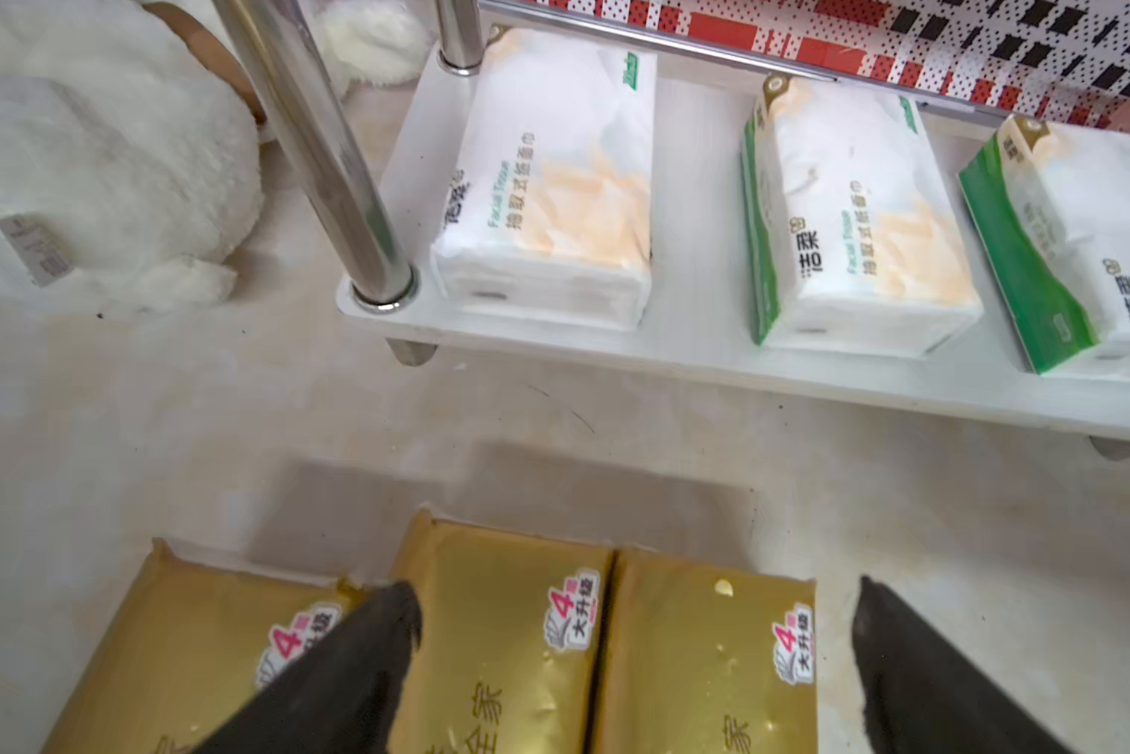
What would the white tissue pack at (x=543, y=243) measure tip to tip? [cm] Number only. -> 13.6
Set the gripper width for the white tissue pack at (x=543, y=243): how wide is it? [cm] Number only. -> 8.2
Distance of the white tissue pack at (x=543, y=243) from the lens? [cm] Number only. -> 19.8
